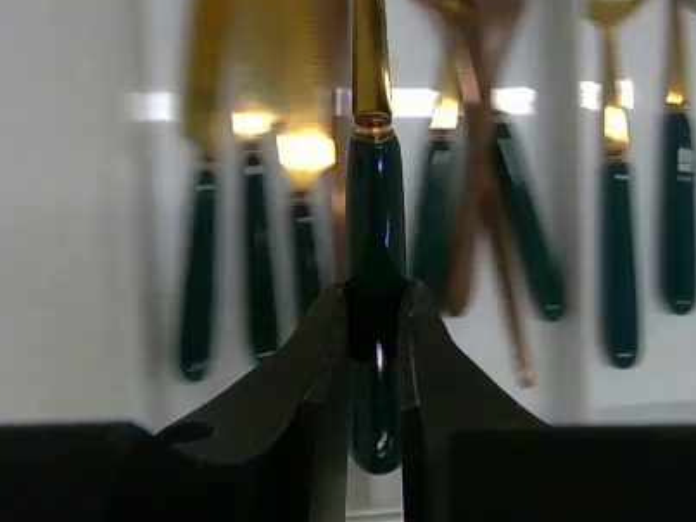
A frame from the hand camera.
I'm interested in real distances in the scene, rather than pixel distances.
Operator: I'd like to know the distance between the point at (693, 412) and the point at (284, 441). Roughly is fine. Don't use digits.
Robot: Twenty-seven centimetres
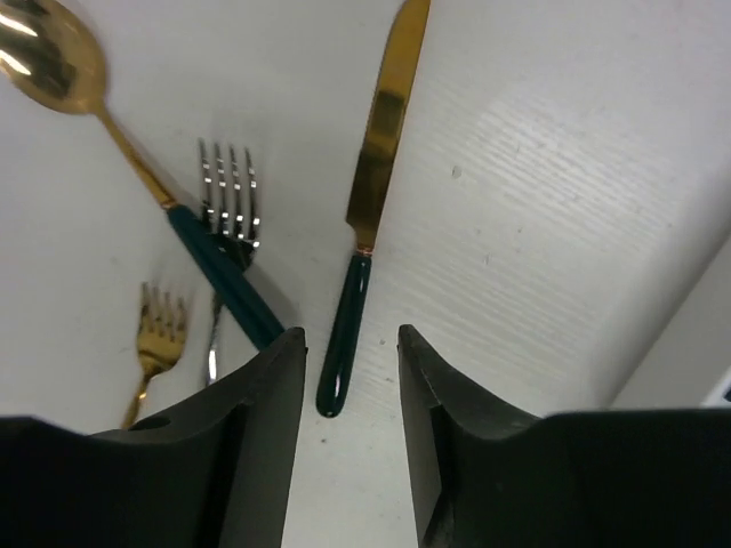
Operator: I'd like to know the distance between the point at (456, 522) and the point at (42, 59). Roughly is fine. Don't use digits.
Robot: Twenty-two centimetres
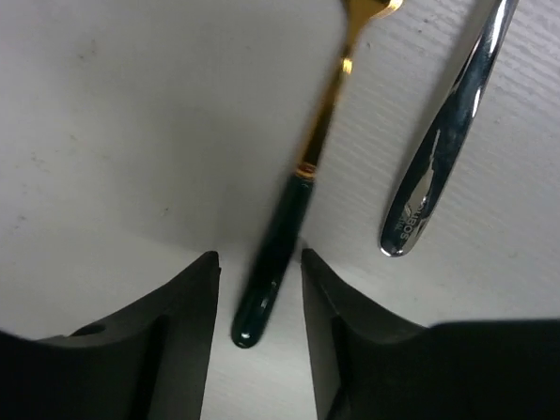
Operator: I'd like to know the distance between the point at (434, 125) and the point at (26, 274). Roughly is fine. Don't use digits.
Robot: Eighteen centimetres
